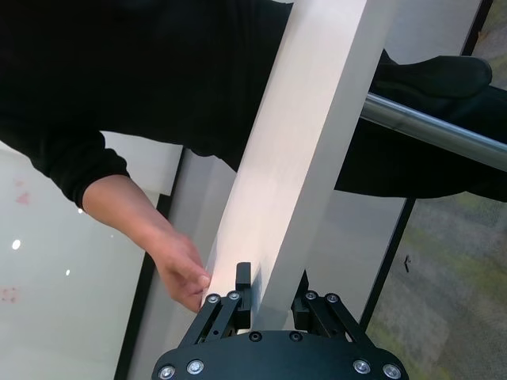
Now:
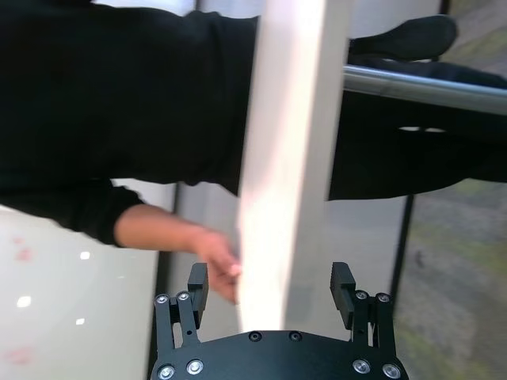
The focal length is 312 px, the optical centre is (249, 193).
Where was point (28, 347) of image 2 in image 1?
[18, 287]
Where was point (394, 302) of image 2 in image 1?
[376, 300]
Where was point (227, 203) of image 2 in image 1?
[229, 179]
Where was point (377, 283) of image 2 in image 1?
[362, 280]
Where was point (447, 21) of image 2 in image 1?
moved
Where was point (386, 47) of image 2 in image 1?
moved
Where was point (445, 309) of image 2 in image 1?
[422, 315]
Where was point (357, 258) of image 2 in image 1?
[347, 253]
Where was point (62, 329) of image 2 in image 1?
[51, 276]
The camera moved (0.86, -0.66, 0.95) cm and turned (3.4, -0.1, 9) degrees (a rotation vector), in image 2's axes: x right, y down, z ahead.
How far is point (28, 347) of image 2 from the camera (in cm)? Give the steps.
In image 1: (18, 287)
Lens distortion: small
With the camera's turn undone = (18, 287) rotated by (-3.4, 0.1, -9) degrees = (33, 343)
Disparity in x = 33 - 28 = 5 px, too small to triangulate
Depth ~ 123.5 cm
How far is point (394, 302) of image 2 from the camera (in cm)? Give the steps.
In image 1: (376, 300)
Lens distortion: small
With the camera's turn undone = (376, 300) rotated by (-3.4, 0.1, -9) degrees = (396, 299)
Disparity in y = 299 - 302 = -3 px, too small to triangulate
Depth ~ 135.6 cm
